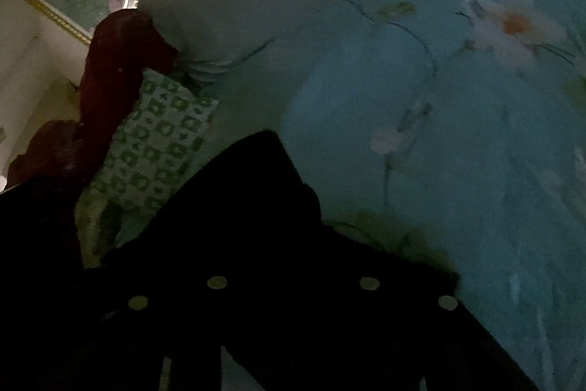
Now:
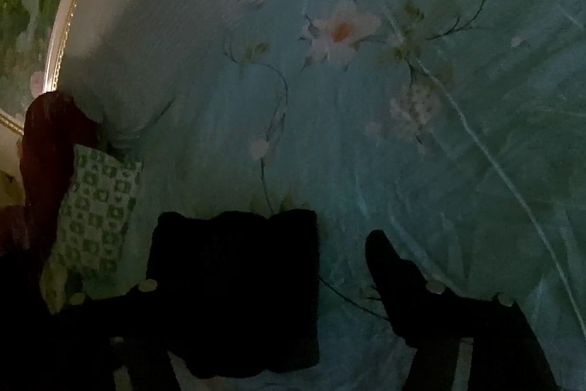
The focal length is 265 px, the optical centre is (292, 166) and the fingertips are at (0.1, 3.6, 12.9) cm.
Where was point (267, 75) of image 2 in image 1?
[409, 44]
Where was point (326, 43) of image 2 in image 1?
[493, 30]
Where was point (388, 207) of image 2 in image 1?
[541, 300]
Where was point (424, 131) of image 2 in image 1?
out of view
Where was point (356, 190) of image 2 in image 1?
[514, 262]
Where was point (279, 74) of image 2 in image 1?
[425, 48]
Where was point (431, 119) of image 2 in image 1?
out of view
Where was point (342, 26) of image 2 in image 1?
[515, 16]
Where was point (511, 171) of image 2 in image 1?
out of view
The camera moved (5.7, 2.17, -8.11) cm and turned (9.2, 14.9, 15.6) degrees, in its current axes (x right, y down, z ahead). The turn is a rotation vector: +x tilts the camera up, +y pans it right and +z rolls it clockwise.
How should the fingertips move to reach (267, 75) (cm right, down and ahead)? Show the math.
Same point in image 1: (409, 44)
Lens distortion: too large to triangulate
Depth by eye ≈ 34.3 cm
Right of the camera ≈ -3.4 cm
Down from the camera ≈ -12.3 cm
From the fingertips = (right, down, depth) − fingertips = (-3.4, -12.3, 34.3) − (0.1, 3.6, 12.9) = (-3.5, -15.9, 21.4) cm
Between the fingers? no
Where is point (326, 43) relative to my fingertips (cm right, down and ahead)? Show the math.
Same point in image 1: (493, 30)
Lens distortion: too large to triangulate
Depth by eye ≈ 29.5 cm
Right of the camera ≈ 4.0 cm
Down from the camera ≈ -15.0 cm
From the fingertips = (right, down, depth) − fingertips = (4.0, -15.0, 29.5) − (0.1, 3.6, 12.9) = (3.9, -18.6, 16.6) cm
Between the fingers? no
